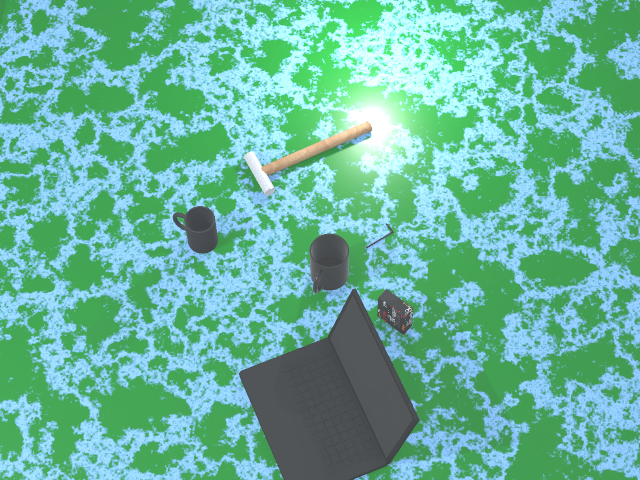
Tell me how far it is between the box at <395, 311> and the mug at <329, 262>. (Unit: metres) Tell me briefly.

0.23 m

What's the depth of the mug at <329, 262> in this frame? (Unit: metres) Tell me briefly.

Roughly 3.22 m from the viewpoint.

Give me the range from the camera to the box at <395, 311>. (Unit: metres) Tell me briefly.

Somewhere near 3.07 m.

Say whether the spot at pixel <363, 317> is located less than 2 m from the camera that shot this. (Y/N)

N.

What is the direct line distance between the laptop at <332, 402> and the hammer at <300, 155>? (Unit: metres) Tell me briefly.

roughly 0.61 m

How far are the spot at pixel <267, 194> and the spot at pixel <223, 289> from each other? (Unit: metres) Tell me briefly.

About 0.26 m.

